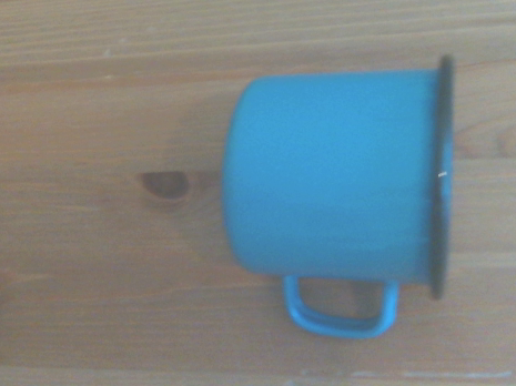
The mug @ x=337, y=164 is approximately 7.9 centimeters in width.
A ruler laid along the mug @ x=337, y=164 would read about 11.1 centimeters.
From the viewpoint of this photo, the mug @ x=337, y=164 is 23.6 centimeters away.
